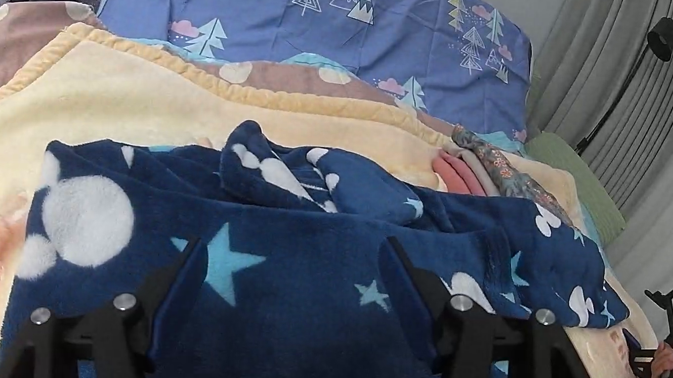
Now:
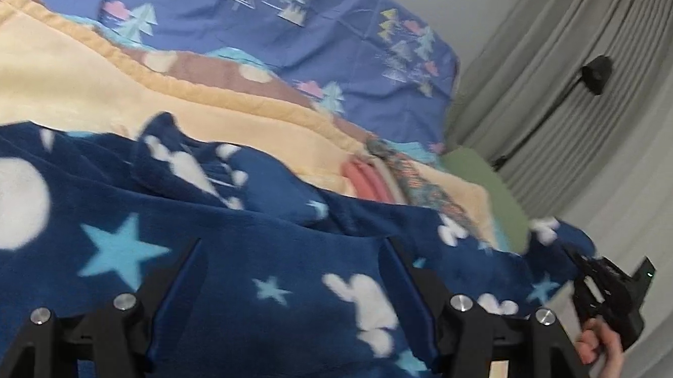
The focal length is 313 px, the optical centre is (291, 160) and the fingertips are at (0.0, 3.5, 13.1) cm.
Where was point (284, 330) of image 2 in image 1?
[384, 337]
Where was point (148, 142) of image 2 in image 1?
[235, 151]
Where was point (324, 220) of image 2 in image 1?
[421, 218]
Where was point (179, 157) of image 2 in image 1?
[269, 164]
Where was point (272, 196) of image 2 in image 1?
[367, 197]
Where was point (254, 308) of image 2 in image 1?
[354, 314]
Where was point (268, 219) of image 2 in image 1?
[365, 220]
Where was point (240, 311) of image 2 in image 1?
[339, 318]
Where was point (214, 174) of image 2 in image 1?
[306, 179]
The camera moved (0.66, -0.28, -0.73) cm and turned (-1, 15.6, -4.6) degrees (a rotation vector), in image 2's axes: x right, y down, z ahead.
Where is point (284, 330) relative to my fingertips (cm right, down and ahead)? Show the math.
Same point in image 1: (384, 337)
Lens distortion: too large to triangulate
Depth by eye ≈ 15.4 cm
Right of the camera ≈ -0.4 cm
Down from the camera ≈ 9.4 cm
From the fingertips = (right, down, depth) − fingertips = (-0.4, 9.4, 15.4) − (0.0, 3.5, 13.1) = (-0.4, 5.9, 2.3) cm
Between the fingers? no
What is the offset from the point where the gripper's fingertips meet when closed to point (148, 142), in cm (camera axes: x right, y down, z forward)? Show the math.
Same point in image 1: (235, 151)
Lens distortion: small
Corrected for the turn = (235, 151) rotated by (1, -15.6, 4.6) degrees = (141, 136)
Shift in x = 141 − 148 = -7 px, too small to triangulate
Depth by eye ≈ 21.7 cm
Right of the camera ≈ -10.8 cm
Down from the camera ≈ -1.4 cm
From the fingertips = (right, down, depth) − fingertips = (-10.8, -1.4, 21.7) − (0.0, 3.5, 13.1) = (-10.8, -4.9, 8.6) cm
Between the fingers? no
